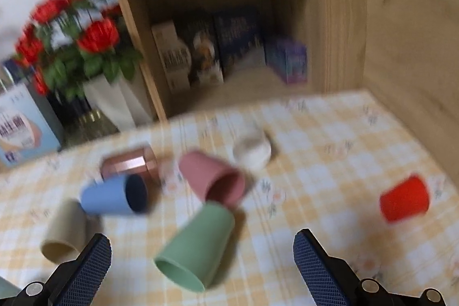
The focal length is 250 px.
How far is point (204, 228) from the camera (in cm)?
30.2
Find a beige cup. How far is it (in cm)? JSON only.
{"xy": [65, 239], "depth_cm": 32.5}
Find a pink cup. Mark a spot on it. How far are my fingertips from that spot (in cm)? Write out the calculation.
Where the fingertips would meet: at (201, 240), depth ≈ 12.9 cm
Pink cup: at (225, 191), depth ≈ 39.7 cm
Ahead = object depth - fingertip depth = 39.7 - 12.9 = 26.8 cm
Right of the fingertips ≈ 3.9 cm
Down from the fingertips ≈ -0.3 cm
Distance = √(ahead² + right² + down²) = √(26.8² + 3.9² + (-0.3)²) = 27.1 cm
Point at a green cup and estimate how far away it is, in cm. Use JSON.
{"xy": [191, 257], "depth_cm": 26.8}
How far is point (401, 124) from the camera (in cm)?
43.5
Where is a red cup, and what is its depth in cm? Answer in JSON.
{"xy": [408, 198], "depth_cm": 26.7}
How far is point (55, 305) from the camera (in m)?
0.06
